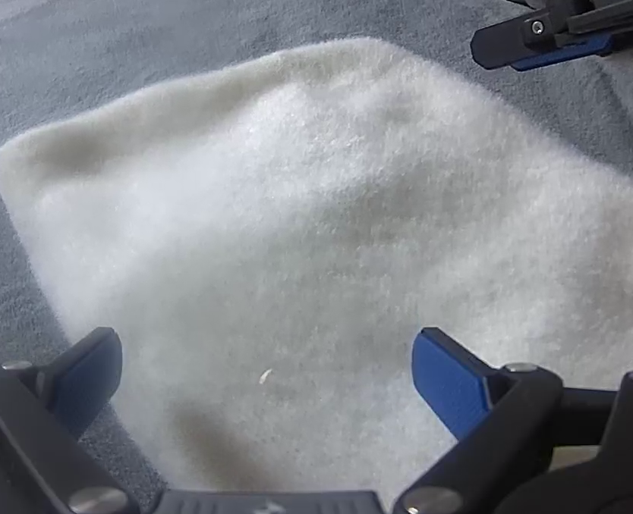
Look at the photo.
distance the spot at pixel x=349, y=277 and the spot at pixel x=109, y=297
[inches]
That's roughly 3.3 in.
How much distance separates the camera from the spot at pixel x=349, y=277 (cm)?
It's roughly 19.1 cm from the lens.
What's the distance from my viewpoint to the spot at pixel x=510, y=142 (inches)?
The spot at pixel x=510, y=142 sits about 9.2 in away.
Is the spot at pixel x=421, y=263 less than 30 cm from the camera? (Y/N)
Y.
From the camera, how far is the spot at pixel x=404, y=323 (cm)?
It's about 17.9 cm away.
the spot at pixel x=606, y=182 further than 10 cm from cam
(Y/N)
Y.
